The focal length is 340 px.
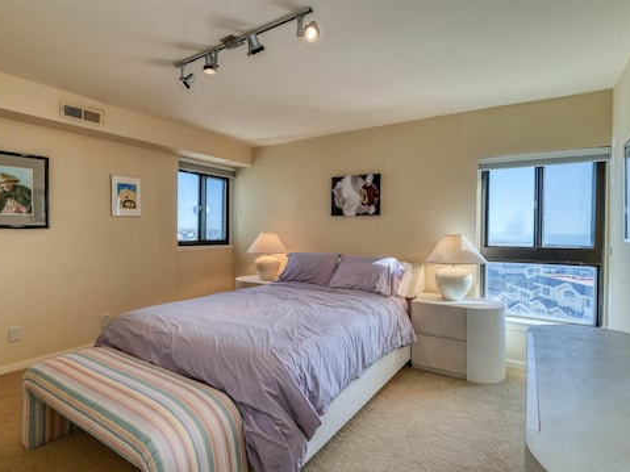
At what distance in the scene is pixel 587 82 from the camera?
2553mm

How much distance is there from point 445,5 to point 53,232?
11.4 feet

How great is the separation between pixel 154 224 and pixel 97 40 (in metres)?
2.10

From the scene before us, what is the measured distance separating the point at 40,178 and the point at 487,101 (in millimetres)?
3922

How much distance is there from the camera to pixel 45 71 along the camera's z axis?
2.51 meters

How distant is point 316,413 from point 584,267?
2.68 m

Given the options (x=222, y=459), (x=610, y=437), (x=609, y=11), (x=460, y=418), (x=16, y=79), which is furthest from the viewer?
(x=16, y=79)

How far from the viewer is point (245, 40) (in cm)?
199

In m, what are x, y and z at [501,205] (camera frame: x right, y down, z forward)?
(1.77, -0.29, 3.22)

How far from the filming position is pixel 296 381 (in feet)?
5.20

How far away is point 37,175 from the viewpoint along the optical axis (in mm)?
2970

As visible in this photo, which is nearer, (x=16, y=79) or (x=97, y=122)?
(x=16, y=79)

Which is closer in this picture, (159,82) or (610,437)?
(610,437)

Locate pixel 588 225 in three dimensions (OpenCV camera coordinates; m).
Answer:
(2.30, -0.09, 2.86)

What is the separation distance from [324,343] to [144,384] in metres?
0.90

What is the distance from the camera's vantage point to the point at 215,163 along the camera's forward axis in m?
4.52

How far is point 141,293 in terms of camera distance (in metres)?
3.74

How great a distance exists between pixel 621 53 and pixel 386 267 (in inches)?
85.7

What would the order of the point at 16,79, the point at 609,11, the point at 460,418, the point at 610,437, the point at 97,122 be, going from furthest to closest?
the point at 97,122 → the point at 16,79 → the point at 460,418 → the point at 609,11 → the point at 610,437

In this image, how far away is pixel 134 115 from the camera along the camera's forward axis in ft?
11.0

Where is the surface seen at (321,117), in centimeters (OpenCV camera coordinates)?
(7, -119, 344)

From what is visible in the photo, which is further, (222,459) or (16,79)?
(16,79)

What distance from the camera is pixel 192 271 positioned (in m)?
4.28
